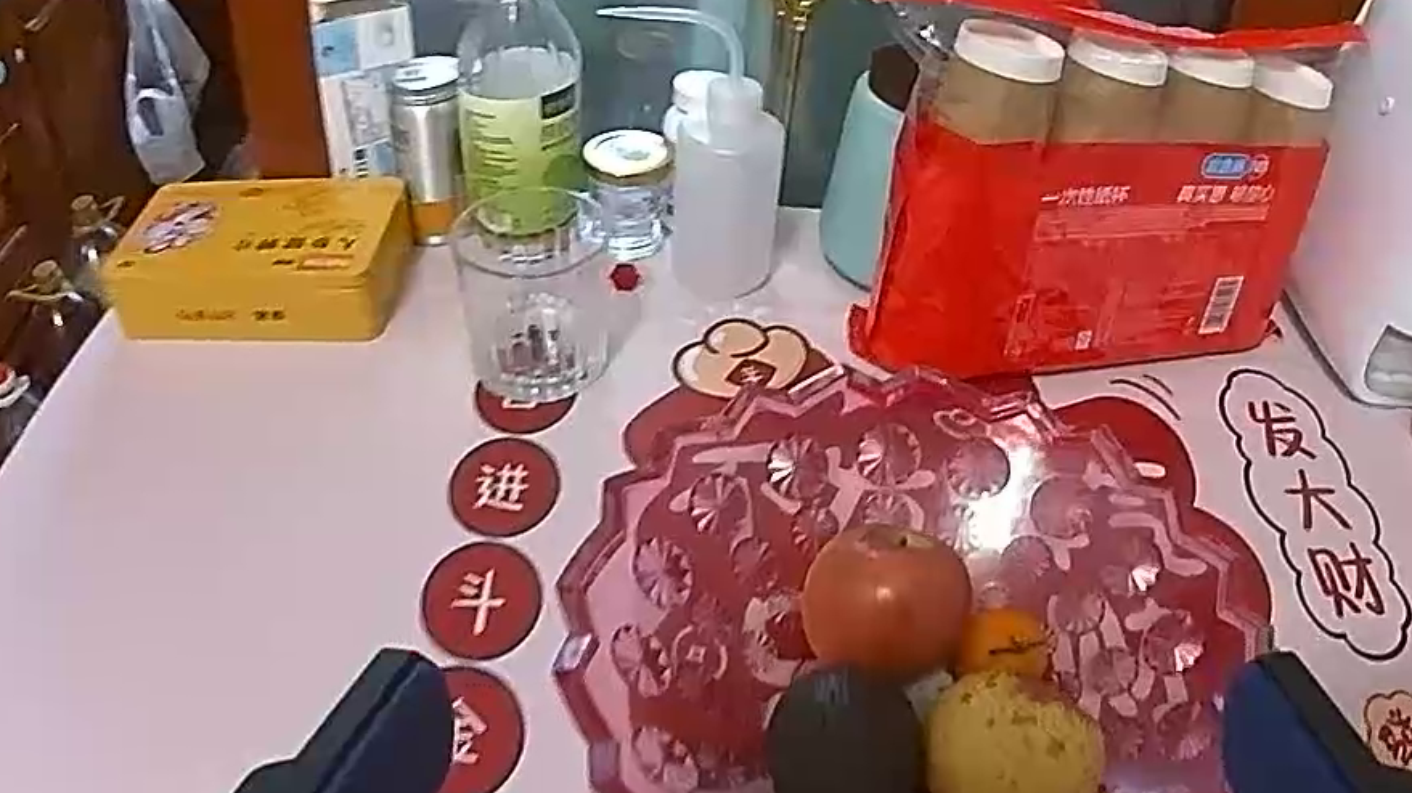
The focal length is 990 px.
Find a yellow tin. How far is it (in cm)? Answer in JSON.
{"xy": [262, 262], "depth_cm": 49.3}
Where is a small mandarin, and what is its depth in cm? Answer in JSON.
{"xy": [1004, 644], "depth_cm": 39.0}
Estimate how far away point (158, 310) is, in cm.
49.2
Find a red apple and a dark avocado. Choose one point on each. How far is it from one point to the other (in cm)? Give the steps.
Red apple: pixel (884, 596), depth ≈ 38.1 cm
Dark avocado: pixel (844, 756), depth ≈ 32.6 cm
Gap in the image plane ≈ 4.9 cm
Depth gap = 38.1 - 32.6 = 5.5 cm
Distance = √(gap in the image plane² + depth gap²) = √(4.9² + 5.5²) = 7.4 cm
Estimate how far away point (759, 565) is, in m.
0.427
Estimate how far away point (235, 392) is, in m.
0.482
